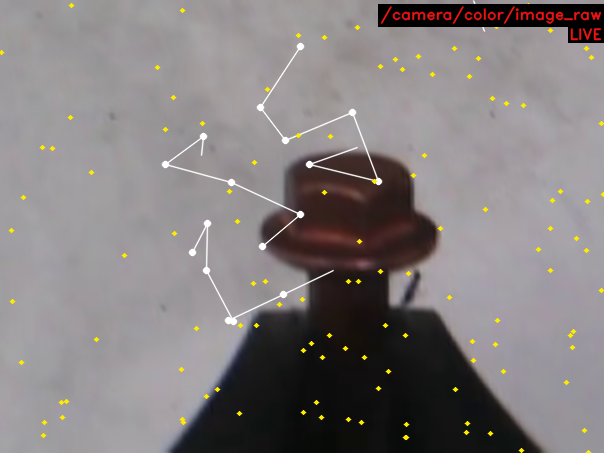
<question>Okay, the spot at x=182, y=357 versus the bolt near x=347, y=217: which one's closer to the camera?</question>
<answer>bolt near x=347, y=217</answer>
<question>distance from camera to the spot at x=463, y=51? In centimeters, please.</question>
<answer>30.1</answer>
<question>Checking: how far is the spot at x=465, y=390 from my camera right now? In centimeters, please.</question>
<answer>9.6</answer>
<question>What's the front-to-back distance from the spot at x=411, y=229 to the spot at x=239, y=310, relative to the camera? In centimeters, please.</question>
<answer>16.4</answer>
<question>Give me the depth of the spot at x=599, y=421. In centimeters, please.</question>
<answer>28.8</answer>
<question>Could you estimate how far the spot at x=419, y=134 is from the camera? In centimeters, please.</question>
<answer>29.2</answer>
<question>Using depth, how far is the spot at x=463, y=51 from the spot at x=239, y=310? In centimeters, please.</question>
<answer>10.9</answer>
